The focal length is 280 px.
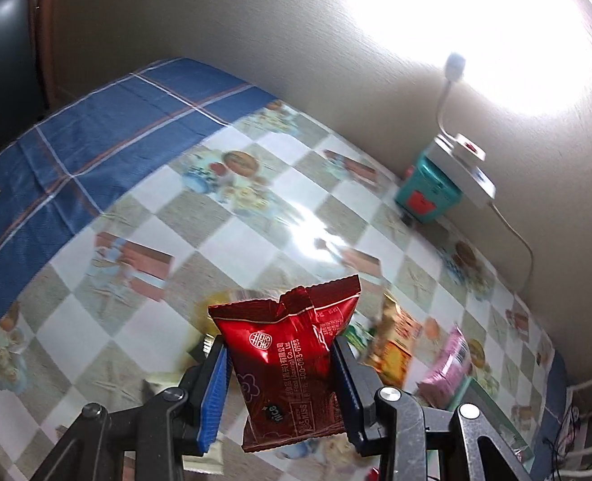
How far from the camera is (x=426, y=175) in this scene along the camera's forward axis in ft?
1.156

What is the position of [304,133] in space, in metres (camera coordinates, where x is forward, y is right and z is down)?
(0.430, 0.015, -0.176)

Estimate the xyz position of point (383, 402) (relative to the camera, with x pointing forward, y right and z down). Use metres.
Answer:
(0.066, 0.026, 0.045)

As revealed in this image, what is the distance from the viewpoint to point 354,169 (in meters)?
0.424

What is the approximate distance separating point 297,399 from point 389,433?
0.141ft

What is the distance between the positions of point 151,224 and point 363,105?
365 millimetres

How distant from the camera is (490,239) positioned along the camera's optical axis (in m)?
0.417

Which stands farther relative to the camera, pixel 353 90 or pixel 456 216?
pixel 456 216

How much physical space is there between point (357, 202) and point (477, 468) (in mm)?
366

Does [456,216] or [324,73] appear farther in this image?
[456,216]

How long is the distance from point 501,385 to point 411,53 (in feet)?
1.711

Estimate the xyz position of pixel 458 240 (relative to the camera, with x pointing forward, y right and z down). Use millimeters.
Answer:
(430, 287, -7)

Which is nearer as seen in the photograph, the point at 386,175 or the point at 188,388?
the point at 188,388

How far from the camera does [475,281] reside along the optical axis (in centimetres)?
39.6

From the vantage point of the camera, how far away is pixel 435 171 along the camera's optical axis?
0.352m

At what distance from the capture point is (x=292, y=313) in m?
0.108

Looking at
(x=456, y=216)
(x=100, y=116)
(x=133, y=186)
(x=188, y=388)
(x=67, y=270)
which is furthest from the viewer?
(x=456, y=216)

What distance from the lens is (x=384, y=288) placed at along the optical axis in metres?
0.321

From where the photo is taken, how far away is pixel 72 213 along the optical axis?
0.782 ft

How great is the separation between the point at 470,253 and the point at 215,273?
1.385 feet

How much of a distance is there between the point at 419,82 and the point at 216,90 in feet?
1.112

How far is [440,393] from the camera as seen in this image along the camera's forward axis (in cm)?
23.7

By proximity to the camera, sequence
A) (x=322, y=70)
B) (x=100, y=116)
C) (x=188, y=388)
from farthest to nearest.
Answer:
(x=322, y=70) > (x=100, y=116) > (x=188, y=388)
